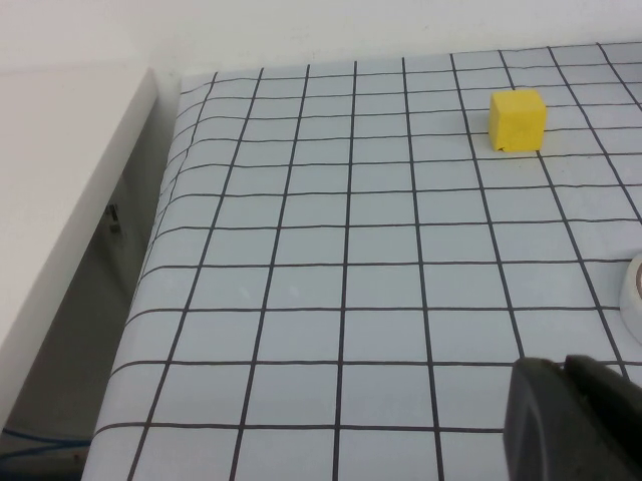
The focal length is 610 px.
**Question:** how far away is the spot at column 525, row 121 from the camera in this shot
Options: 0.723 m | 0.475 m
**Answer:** 0.475 m

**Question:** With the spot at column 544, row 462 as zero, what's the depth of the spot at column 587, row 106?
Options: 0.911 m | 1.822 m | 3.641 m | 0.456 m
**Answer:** 0.456 m

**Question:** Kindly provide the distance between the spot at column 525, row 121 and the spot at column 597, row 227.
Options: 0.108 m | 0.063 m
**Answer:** 0.108 m

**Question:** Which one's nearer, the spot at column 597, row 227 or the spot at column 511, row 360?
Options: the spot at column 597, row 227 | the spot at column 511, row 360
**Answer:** the spot at column 511, row 360

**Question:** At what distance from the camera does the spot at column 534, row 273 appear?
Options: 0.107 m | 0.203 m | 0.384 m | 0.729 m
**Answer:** 0.384 m

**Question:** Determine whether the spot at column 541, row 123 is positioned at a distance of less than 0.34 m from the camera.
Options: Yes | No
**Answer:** No

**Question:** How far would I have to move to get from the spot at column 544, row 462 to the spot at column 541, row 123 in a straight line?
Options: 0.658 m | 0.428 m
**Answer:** 0.428 m

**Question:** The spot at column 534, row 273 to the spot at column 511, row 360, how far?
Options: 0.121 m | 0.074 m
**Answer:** 0.074 m

